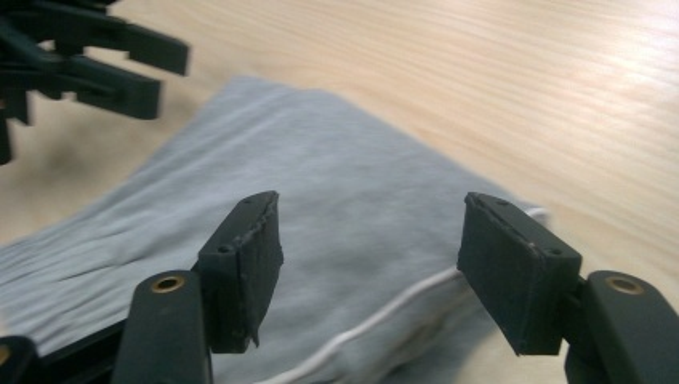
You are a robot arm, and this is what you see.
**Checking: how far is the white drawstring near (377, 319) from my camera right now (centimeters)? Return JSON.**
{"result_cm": 15.4}

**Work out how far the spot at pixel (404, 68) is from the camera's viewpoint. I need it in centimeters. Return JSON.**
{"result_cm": 26.0}

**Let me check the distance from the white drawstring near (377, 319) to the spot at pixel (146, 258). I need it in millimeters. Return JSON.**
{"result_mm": 144}

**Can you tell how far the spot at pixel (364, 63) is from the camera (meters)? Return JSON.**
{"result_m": 0.272}

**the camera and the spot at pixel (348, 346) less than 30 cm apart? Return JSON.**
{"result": true}

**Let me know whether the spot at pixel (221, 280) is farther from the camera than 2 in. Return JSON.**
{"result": true}

